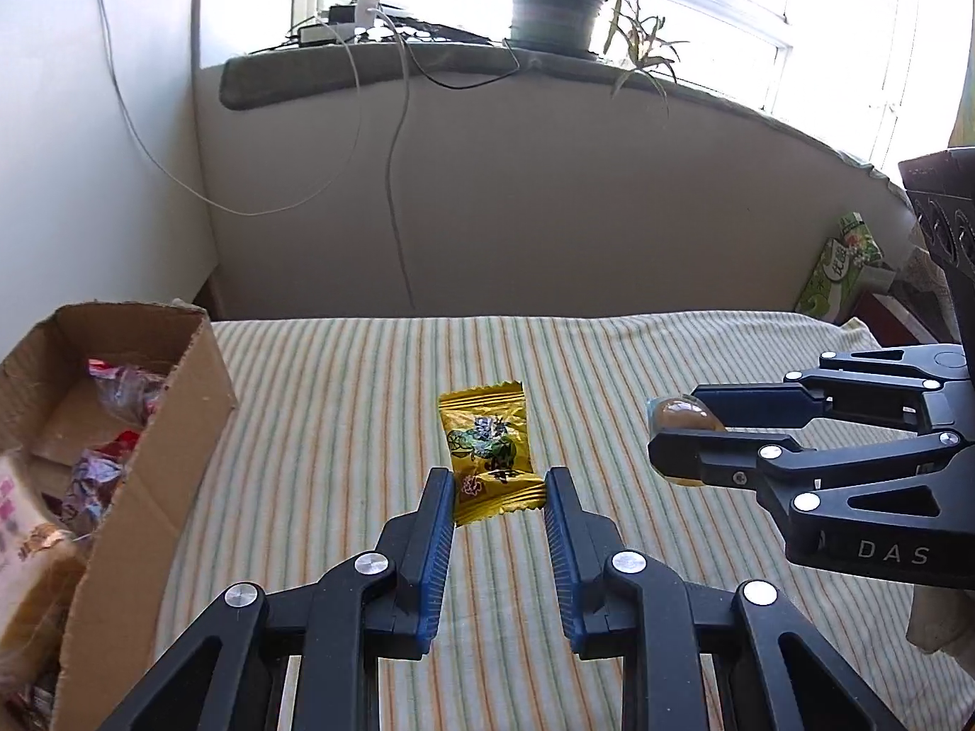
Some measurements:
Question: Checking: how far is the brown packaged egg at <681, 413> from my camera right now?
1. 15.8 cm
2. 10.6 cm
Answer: 1

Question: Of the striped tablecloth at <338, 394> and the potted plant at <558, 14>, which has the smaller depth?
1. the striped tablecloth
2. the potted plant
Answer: 1

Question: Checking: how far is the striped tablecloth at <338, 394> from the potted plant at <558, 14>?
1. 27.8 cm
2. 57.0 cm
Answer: 2

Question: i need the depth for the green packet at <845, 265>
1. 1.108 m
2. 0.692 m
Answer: 2

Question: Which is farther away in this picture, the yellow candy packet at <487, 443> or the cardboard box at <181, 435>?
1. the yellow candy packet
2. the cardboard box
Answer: 2

